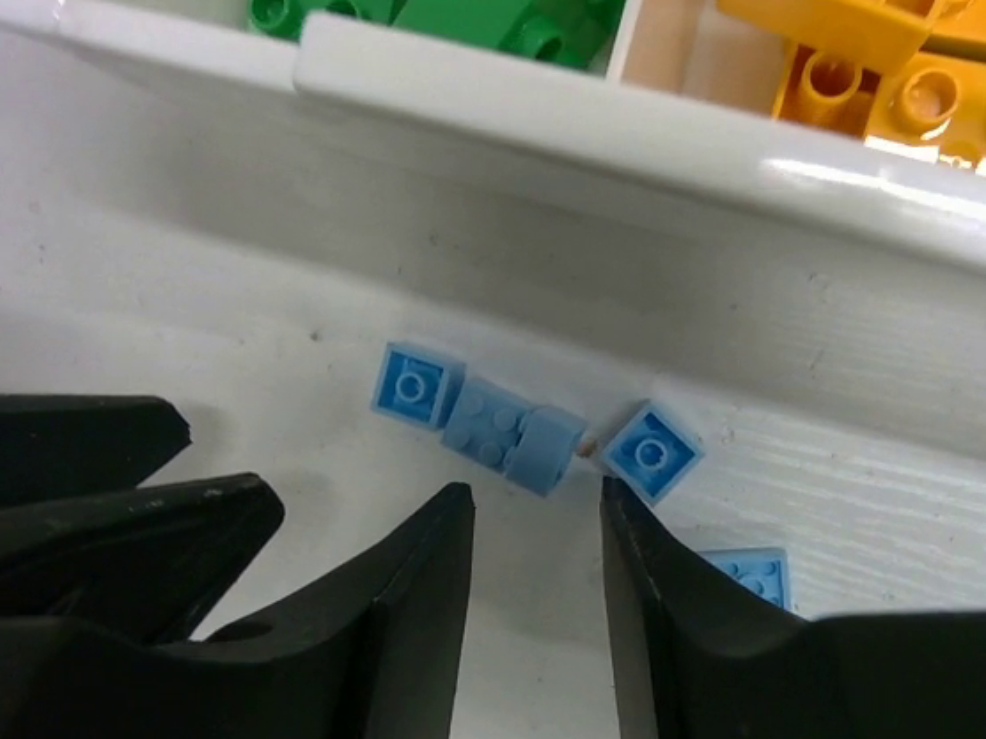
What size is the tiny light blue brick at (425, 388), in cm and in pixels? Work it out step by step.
Real size ≈ 1.7 cm
Opposite edges: (380, 373), (454, 398)
Apparent size = sqrt((454 - 380)^2 + (398 - 373)^2) = 78 px
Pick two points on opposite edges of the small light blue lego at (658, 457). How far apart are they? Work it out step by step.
Real size ≈ 1.6 cm
Opposite edges: (624, 426), (680, 478)
Apparent size = sqrt((680 - 624)^2 + (478 - 426)^2) = 76 px
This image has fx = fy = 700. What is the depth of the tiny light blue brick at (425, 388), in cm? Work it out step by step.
Depth = focal length * real size / apparent size = 700 * 1.7 / 78 = 15.3 cm
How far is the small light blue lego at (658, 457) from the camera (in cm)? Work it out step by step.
Depth = focal length * real size / apparent size = 700 * 1.6 / 76 = 14.7 cm
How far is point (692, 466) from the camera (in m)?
0.149
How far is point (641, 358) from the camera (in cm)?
15.3
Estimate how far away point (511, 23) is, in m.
0.115
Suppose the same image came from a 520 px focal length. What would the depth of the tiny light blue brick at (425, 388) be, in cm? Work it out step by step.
Depth = focal length * real size / apparent size = 520 * 1.7 / 78 = 11.3 cm
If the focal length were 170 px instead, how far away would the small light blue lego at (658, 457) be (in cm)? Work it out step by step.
Depth = focal length * real size / apparent size = 170 * 1.6 / 76 = 3.6 cm
